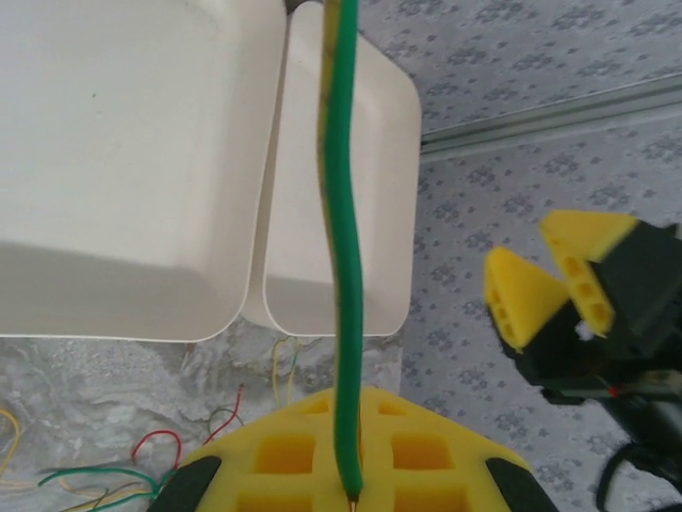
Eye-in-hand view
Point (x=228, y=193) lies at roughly 42 cm from the camera.
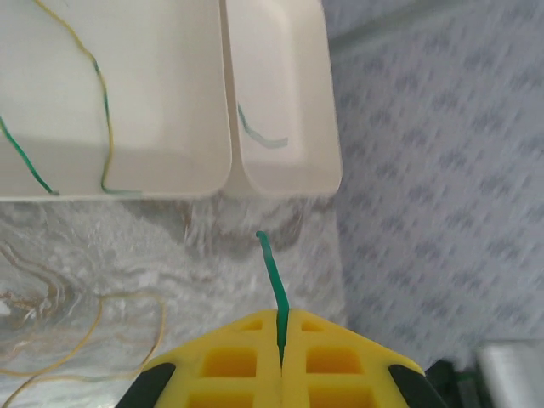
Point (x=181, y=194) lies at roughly 32 cm from the camera.
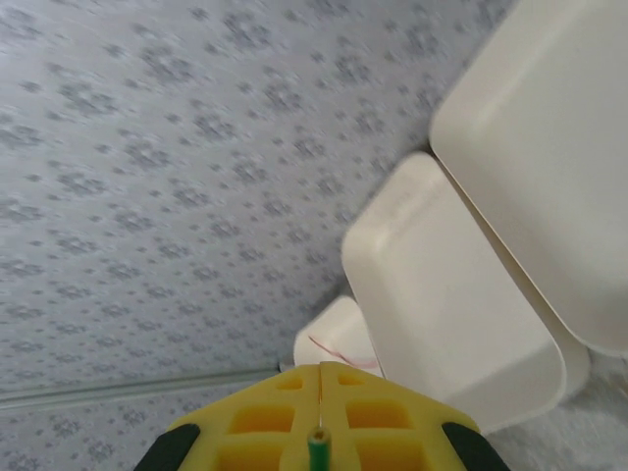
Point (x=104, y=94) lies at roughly 38 cm from the camera.
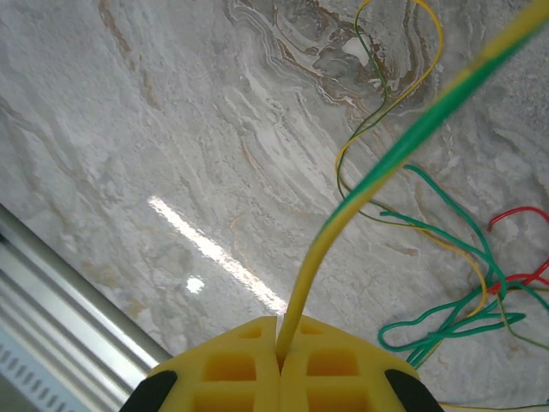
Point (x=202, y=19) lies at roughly 26 cm from the camera.
